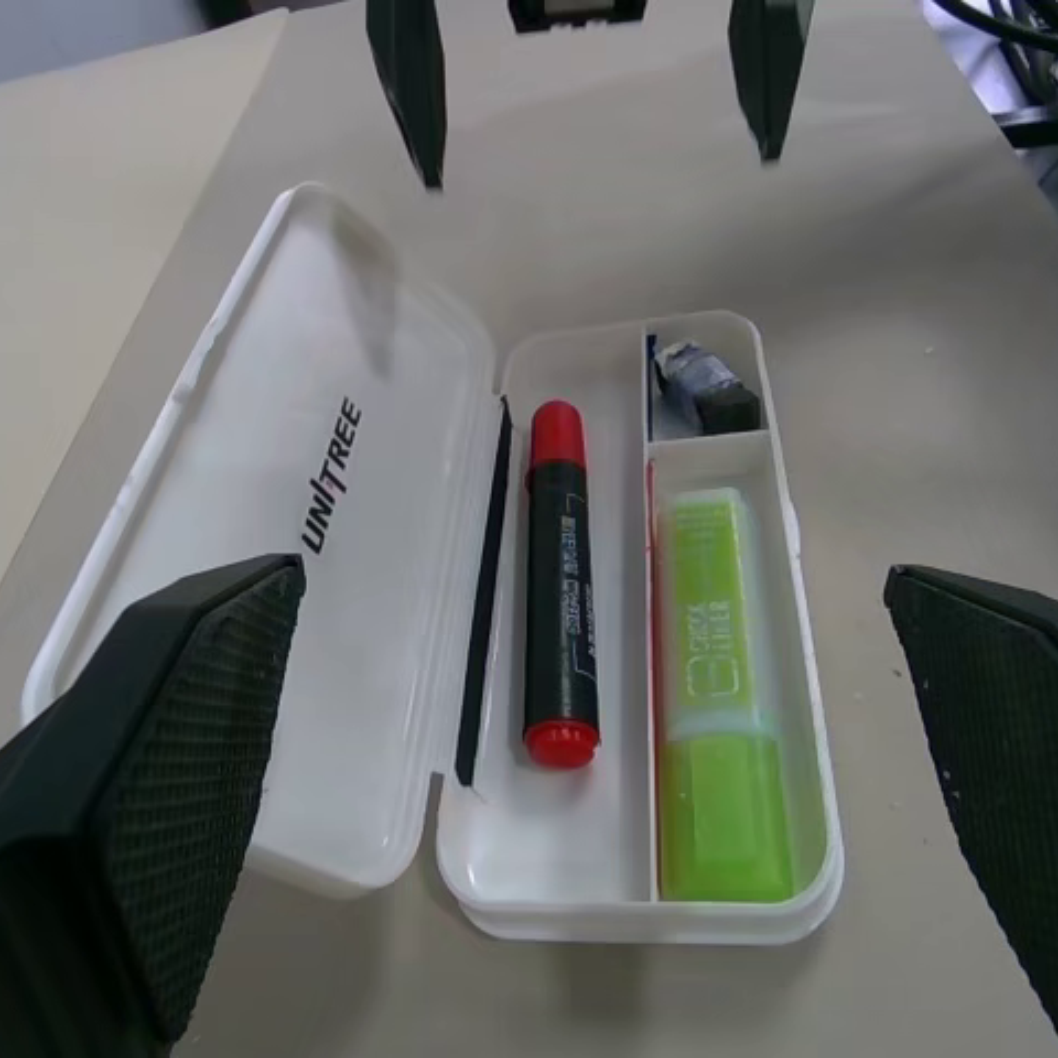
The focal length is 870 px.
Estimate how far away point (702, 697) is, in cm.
21.7
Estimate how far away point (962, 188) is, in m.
0.345
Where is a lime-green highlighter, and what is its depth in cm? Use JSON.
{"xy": [724, 691], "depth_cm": 21.6}
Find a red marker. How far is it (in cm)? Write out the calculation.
Position in the image: (558, 583)
Edge pixels: (527, 586), (591, 586)
Apparent size = 591 - 527 = 64 px
Real size ≈ 1.8 cm
Distance from the camera = focal length * real size / apparent size = 870 * 1.8 / 64 = 24.5 cm
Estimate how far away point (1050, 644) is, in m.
0.072
